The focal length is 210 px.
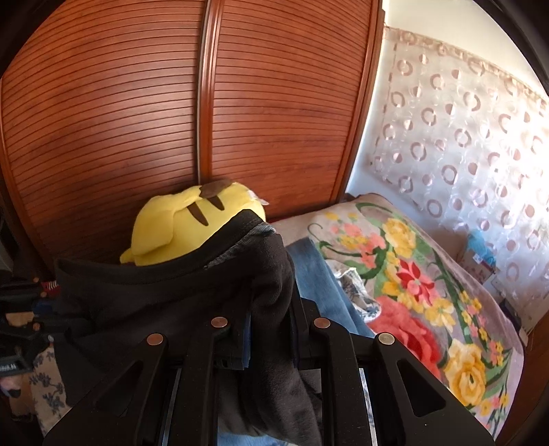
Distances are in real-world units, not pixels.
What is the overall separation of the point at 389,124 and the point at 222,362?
78.30 inches

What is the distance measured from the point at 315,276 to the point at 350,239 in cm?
67.5

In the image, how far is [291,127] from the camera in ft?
2.29

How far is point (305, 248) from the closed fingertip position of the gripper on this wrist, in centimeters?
7.2

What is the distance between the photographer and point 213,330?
7.5 cm

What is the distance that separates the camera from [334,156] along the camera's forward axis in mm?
914

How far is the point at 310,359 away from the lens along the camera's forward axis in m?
0.07

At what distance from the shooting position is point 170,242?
0.47 meters

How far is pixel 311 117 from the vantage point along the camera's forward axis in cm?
71.2

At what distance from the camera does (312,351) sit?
6.7 cm

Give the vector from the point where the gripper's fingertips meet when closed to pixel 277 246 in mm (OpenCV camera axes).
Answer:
(3, -27, -22)

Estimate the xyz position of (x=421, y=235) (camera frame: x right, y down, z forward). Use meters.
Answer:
(0.780, 0.042, 0.876)

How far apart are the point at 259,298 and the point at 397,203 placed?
1.94 m

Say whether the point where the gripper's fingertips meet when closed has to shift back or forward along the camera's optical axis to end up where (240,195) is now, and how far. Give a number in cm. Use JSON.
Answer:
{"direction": "forward", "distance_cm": 42.0}

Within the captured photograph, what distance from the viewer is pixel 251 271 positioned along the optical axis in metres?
0.11

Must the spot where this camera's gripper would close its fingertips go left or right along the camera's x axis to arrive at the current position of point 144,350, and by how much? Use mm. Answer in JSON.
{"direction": "left", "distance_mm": 48}

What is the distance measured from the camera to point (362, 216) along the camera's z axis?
94.7cm

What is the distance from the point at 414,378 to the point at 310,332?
47 mm

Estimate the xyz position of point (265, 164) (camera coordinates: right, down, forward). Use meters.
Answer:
(-0.014, -0.223, 0.735)

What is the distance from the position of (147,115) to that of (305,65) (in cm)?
52.8

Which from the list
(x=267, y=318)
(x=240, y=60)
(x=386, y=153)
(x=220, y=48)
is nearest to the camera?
(x=267, y=318)

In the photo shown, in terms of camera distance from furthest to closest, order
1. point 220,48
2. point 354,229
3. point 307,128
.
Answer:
point 354,229, point 307,128, point 220,48

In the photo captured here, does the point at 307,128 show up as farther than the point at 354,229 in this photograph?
No

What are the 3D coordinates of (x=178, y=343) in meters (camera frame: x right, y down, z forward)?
(-0.037, 0.047, 0.072)

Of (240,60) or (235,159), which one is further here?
(235,159)

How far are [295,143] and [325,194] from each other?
1.260 ft

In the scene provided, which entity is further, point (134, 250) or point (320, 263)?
point (134, 250)
